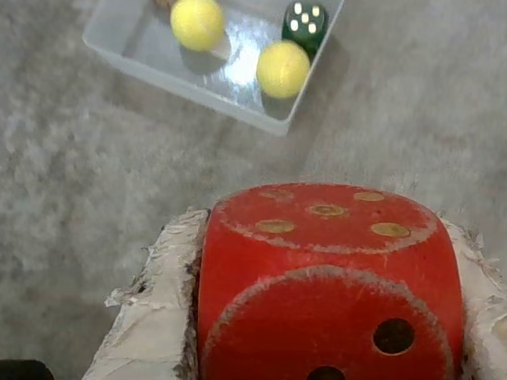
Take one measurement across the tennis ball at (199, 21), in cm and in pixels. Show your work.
Real size ~ 6.3 cm
Edge pixels: (171, 21), (224, 21)
Size in the image = 224 - 171 = 53 px
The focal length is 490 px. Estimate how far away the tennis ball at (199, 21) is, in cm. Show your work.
Depth = focal length * real size / size in the image = 490 * 6.3 / 53 = 58.2 cm
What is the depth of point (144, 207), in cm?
61.9
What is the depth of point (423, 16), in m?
0.62
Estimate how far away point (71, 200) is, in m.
0.62
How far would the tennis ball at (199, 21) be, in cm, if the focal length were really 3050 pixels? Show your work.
Depth = focal length * real size / size in the image = 3050 * 6.3 / 53 = 362.5 cm
